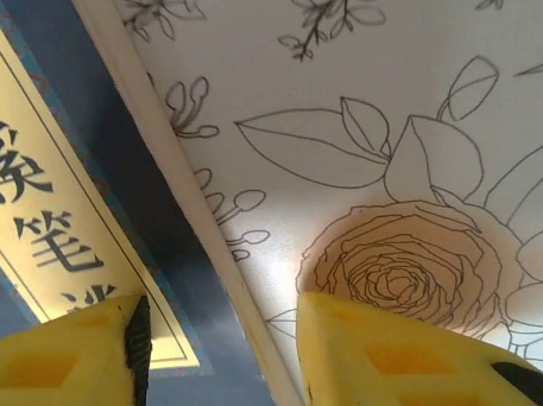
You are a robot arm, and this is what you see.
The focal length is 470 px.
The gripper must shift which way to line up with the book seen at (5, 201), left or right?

left

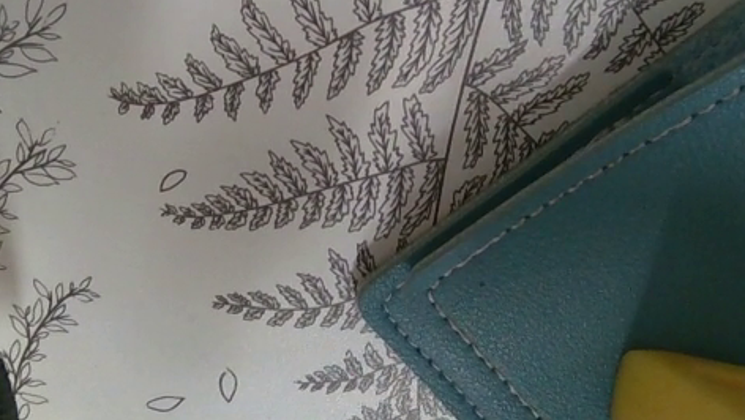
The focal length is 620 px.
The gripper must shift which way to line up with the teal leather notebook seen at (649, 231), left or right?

right

